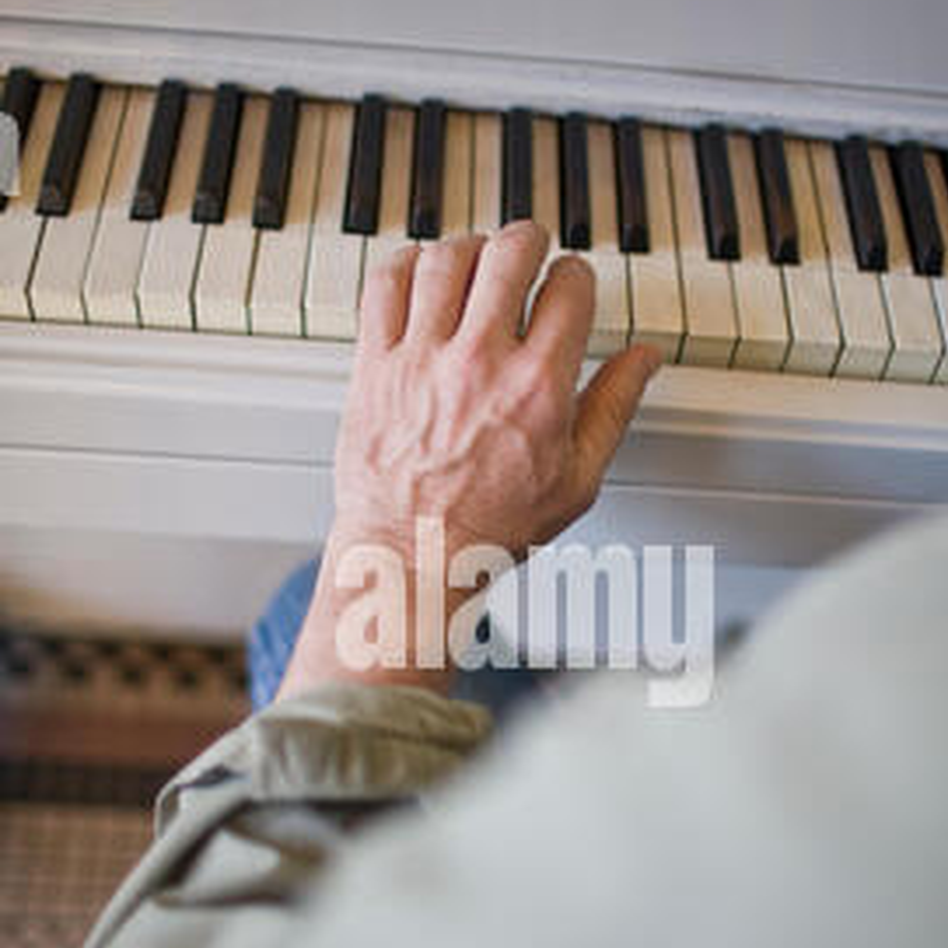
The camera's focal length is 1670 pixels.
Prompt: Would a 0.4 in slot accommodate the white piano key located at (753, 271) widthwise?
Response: no

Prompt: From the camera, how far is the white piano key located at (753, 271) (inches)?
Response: approximately 36.3 in

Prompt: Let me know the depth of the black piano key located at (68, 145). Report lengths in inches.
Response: approximately 35.8 in

